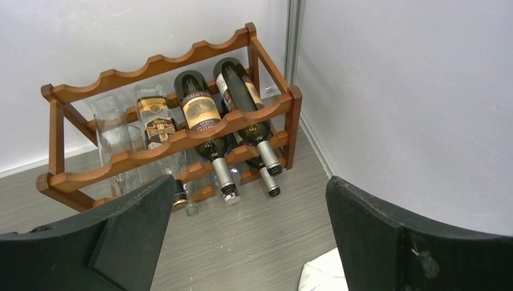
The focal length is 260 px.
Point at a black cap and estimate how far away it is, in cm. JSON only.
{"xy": [274, 171], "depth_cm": 50.2}
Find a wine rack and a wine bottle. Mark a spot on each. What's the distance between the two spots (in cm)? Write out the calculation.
Wine rack: pixel (59, 184), depth ≈ 38.9 cm
Wine bottle: pixel (153, 111), depth ≈ 53.7 cm
Gap in the image plane ≈ 15.6 cm
Depth gap = 53.7 - 38.9 = 14.8 cm
Distance = √(gap in the image plane² + depth gap²) = √(15.6² + 14.8²) = 21.5 cm
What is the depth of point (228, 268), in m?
0.554
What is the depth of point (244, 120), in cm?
43.9
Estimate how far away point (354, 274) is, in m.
0.108
